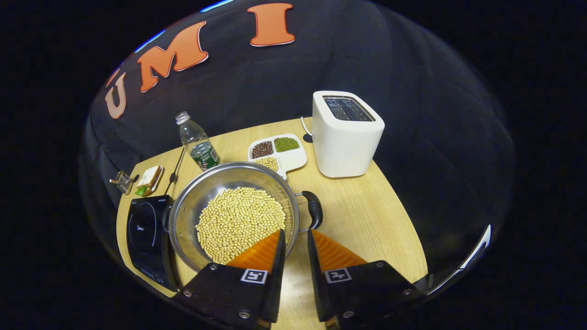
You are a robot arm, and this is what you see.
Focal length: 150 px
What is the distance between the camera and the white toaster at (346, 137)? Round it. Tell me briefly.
Looks like 9 inches.
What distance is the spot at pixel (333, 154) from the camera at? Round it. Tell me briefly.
Depth: 11 inches.
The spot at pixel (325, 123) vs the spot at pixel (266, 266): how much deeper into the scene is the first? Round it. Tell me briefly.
7 inches.
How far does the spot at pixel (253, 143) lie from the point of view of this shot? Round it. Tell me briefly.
About 17 inches from the camera.
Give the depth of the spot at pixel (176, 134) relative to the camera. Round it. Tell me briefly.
Maybe 21 inches.
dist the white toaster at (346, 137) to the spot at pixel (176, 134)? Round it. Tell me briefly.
Roughly 29 inches.
